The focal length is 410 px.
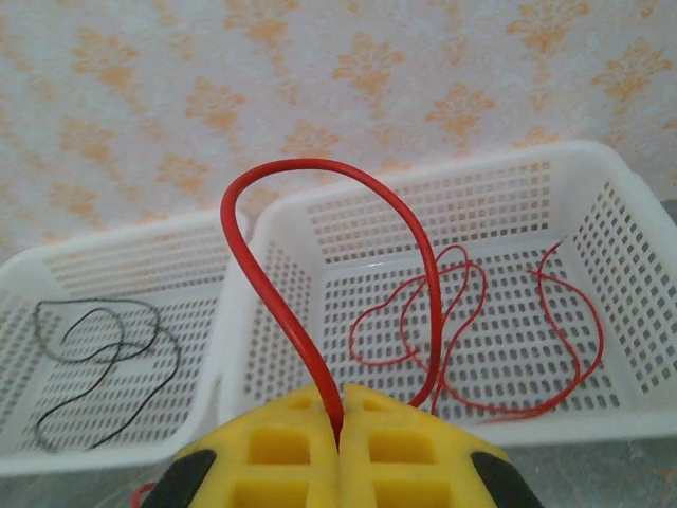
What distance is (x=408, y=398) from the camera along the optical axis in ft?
1.22

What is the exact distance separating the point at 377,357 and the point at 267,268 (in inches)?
5.47

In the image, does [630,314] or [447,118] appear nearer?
[630,314]

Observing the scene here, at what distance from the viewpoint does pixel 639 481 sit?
0.30 m

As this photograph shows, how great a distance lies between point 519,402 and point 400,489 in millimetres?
335

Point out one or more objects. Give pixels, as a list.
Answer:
- red wire (308, 162)

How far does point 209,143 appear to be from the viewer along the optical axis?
16.01 inches

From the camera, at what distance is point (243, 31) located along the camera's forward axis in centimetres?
32.7

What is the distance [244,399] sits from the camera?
32.2 cm

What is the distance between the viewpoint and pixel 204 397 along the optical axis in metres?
0.32

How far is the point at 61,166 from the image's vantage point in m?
0.43

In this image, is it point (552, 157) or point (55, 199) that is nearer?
point (552, 157)

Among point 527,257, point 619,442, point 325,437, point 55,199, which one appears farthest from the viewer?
point 55,199

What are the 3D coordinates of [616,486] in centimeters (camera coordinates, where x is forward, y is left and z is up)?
(30.0, -20.0, -17.2)

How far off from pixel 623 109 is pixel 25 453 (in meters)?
0.70

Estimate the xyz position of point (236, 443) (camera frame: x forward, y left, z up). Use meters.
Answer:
(0.066, 0.017, -0.031)

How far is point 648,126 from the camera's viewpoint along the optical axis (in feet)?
1.25

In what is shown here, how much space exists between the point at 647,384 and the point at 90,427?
534 mm
